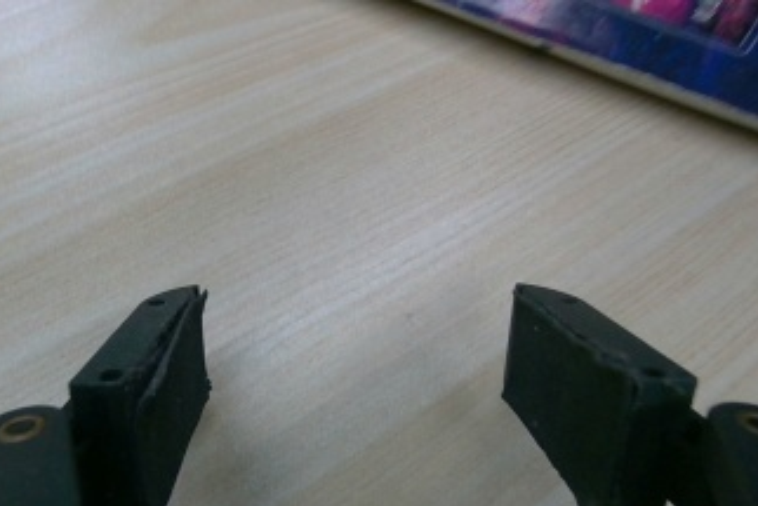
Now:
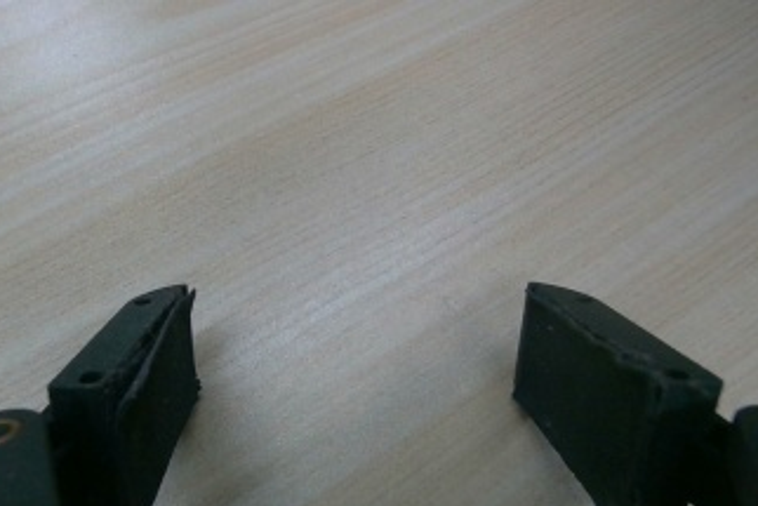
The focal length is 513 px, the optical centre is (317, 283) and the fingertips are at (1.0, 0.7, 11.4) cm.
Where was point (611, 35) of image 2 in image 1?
[563, 76]
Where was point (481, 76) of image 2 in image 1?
[445, 109]
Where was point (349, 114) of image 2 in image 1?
[323, 140]
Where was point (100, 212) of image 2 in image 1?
[84, 228]
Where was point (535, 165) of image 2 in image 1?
[492, 194]
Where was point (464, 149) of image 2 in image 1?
[429, 177]
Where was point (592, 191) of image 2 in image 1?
[542, 219]
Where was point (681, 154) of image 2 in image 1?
[622, 187]
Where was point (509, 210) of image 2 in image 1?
[469, 235]
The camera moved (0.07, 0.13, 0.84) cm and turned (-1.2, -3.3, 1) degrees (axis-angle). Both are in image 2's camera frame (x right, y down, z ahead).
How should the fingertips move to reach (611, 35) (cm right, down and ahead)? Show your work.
Match in image 1: (563, 76)
Lens distortion: small
Corrected for the turn = (563, 76) rotated by (1.2, 3.3, -1) degrees = (599, 52)
Parallax in y = 52 - 35 = 17 px
Pixels from centre = 52 - 283 = -231 px
Depth = (focal length * move down - pixels from centre * move ahead) / parallax = (513 * 0.13 - (-231) * 0.84) / 17 = (66.69 - (-194.04)) / 17 = 260.73 / 17 = 15.3 cm
Right of the camera = (x - centre x) * depth / focal length = (611 - 317) * 15.3 / 513 = 8.8 cm
Down from the camera = (y - centre y) * depth / focal length = (35 - 283) * 15.3 / 513 = -7.4 cm
Offset = (right, down, depth) - fingertips = (8.8, -7.4, 15.3) - (1.0, 0.7, 11.4) = (7.8, -8.1, 3.9) cm
Between the fingers? no
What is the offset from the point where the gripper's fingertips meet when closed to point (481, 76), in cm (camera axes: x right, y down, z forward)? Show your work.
Match in image 1: (445, 109)
Lens distortion: small, but the point shifts too little to triangulate reliably
Estimated depth: about 14.0 cm
Right of the camera = (x - centre x) * depth / focal length = (481 - 317) * 14.0 / 513 = 4.5 cm
Down from the camera = (y - centre y) * depth / focal length = (76 - 283) * 14.0 / 513 = -5.6 cm
Offset = (right, down, depth) - fingertips = (4.5, -5.6, 14.0) - (1.0, 0.7, 11.4) = (3.5, -6.3, 2.6) cm
Between the fingers? no
